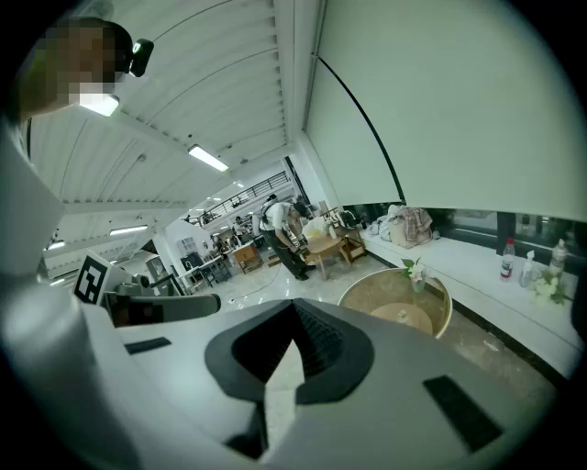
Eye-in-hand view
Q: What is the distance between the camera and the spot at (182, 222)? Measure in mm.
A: 4538
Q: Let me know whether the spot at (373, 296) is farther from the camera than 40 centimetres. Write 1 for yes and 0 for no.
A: 1
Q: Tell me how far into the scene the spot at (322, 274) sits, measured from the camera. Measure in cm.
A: 218
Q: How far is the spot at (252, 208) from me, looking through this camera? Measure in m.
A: 4.53
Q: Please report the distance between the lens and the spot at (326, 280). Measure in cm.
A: 195
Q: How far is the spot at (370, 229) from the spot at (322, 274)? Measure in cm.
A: 102
